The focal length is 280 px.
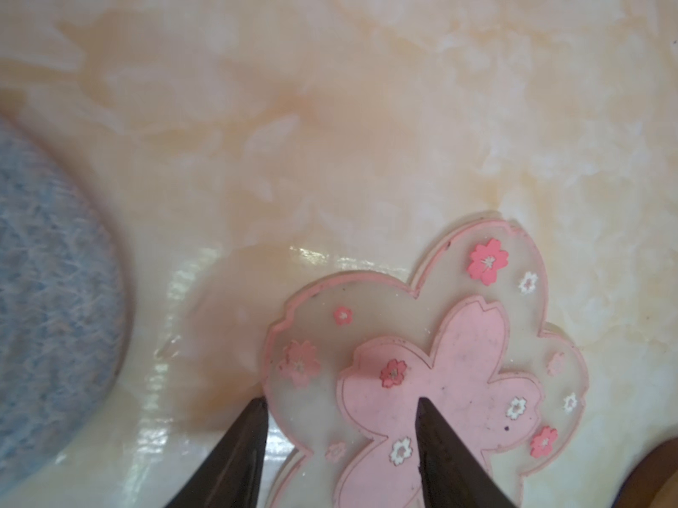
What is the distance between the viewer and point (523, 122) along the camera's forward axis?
0.109 m

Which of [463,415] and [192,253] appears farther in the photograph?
[463,415]

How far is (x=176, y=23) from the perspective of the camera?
7.6 cm

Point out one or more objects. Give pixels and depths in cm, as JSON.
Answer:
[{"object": "blue-grey woven round", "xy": [20, 286], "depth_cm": 7.3}]

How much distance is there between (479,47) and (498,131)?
0.028m

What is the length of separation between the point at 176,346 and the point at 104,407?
2.5 cm

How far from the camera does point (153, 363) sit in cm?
8.7

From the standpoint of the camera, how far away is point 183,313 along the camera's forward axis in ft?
0.286

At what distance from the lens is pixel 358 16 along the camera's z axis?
88 millimetres

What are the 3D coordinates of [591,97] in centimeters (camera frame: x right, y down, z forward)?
(10.6, -6.1, 11.6)

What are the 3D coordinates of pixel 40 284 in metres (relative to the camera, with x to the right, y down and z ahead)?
(-0.076, 0.007, 0.074)

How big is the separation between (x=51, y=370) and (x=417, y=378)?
11.4 cm

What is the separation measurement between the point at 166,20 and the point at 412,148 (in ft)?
0.260

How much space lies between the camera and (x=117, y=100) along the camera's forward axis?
0.075m

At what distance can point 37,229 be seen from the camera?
72 millimetres

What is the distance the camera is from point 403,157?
0.098 meters

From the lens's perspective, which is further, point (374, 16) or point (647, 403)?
point (647, 403)

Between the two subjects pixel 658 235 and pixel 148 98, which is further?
pixel 658 235
